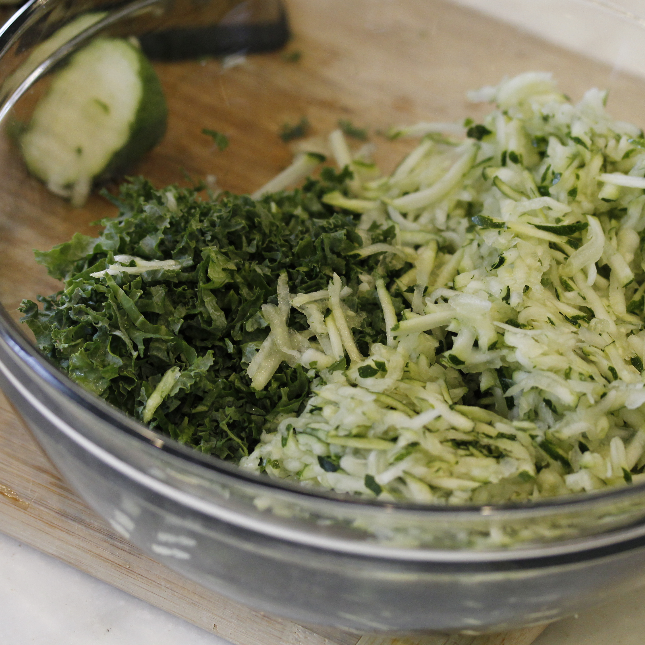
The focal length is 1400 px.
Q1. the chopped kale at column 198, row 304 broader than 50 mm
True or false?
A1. true

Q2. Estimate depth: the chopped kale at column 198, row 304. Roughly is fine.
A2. The depth is 36 cm.

